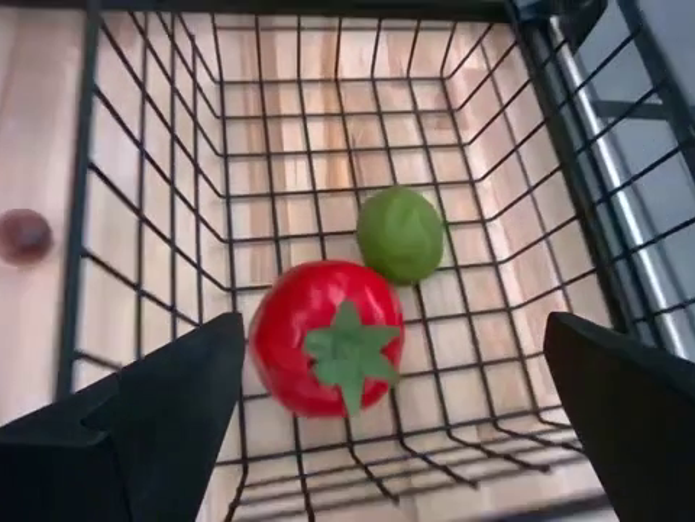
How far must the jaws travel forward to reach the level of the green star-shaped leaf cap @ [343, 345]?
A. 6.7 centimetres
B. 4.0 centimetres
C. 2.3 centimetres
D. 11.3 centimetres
A. 6.7 centimetres
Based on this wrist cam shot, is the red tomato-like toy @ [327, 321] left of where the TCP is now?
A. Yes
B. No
A. Yes
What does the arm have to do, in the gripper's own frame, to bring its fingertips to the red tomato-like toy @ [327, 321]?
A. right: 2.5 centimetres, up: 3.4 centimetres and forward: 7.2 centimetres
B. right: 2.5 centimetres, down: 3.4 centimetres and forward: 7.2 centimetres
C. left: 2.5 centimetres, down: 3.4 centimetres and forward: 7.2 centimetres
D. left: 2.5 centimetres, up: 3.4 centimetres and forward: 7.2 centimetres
C. left: 2.5 centimetres, down: 3.4 centimetres and forward: 7.2 centimetres
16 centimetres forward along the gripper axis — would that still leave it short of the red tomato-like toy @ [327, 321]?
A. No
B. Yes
A. No
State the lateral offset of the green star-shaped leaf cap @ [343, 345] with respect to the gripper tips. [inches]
left: 0.7 inches
